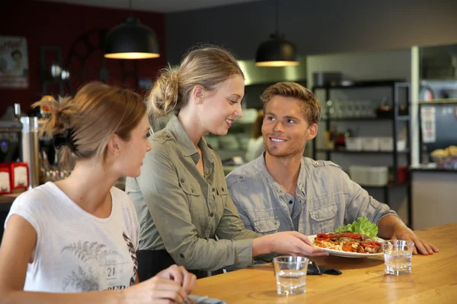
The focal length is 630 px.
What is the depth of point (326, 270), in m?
2.072
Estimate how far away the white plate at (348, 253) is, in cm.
216.6
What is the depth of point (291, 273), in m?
1.800
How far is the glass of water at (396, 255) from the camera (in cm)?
206.8
